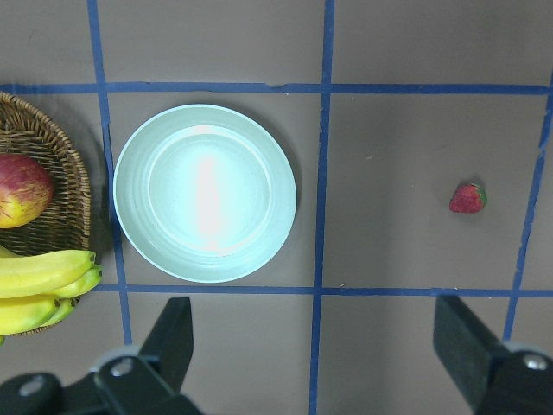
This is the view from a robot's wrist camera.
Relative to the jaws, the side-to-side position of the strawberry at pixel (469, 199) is 18.1 centimeters to the right.
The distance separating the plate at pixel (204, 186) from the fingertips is 31.5 centimeters.
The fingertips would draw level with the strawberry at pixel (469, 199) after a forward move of 28.1 centimeters.
